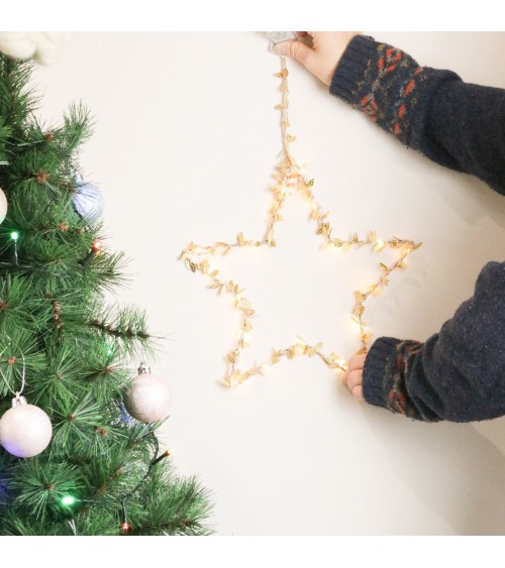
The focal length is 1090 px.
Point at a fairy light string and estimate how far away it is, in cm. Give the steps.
Pixel: (325, 230)
Opposite edges: (280, 360), (283, 58)
Span in pixels = √((283 − 280)² + (360 − 58)²) = 302 px
Physical span ≈ 44.3 cm
Distance = focal length × physical span / span in pixels = 1090 × 44.3 / 302 = 159.9 cm
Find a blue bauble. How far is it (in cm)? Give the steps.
Pixel: (88, 201)
Opposite edges: (80, 178), (94, 220)
Span in pixels = √((94 − 80)² + (220 − 178)²) = 44 px
Physical span ≈ 5.2 cm
Distance = focal length × physical span / span in pixels = 1090 × 5.2 / 44 = 128.8 cm
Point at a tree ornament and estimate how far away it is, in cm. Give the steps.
Pixel: (147, 396)
Opposite edges: (142, 363), (150, 423)
Span in pixels = √((150 − 142)² + (423 − 363)²) = 61 px
Physical span ≈ 6.9 cm
Distance = focal length × physical span / span in pixels = 1090 × 6.9 / 61 = 123.3 cm
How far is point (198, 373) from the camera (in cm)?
158.9
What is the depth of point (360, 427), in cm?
159.9
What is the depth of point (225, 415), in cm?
159.2
